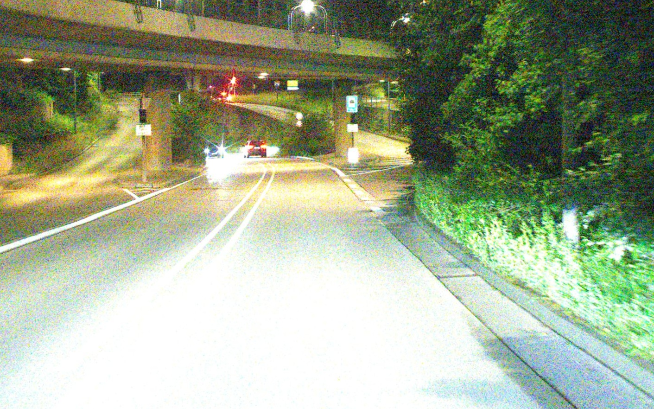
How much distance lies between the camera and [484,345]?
43.3 ft

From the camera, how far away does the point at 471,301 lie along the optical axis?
17072 millimetres

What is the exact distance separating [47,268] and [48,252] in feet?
10.3

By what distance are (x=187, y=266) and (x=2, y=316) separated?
6669 mm

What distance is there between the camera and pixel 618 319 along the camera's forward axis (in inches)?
501

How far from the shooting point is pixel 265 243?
89.5 feet

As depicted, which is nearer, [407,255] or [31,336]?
[31,336]

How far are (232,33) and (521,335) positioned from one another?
57902 millimetres

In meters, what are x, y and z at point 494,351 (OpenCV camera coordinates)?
(1.35, 1.17, 12.83)

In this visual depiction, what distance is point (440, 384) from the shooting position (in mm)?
10968

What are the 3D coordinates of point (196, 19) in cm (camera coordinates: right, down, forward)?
(-547, -767, 6631)

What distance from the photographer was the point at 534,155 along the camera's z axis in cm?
2225

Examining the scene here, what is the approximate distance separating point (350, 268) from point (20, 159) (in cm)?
5809

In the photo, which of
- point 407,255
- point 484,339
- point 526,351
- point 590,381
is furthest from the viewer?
point 407,255

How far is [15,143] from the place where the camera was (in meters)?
76.3

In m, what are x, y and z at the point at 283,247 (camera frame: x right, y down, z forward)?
(-0.71, 0.71, 26.03)

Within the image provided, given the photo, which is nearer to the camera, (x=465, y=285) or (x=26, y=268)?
(x=465, y=285)

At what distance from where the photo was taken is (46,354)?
12.4 metres

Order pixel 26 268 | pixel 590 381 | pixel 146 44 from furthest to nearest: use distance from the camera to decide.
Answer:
1. pixel 146 44
2. pixel 26 268
3. pixel 590 381

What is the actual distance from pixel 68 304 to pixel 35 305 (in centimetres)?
35

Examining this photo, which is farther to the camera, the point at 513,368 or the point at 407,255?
the point at 407,255

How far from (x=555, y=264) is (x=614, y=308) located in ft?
5.73

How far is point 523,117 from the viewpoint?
21.7 metres
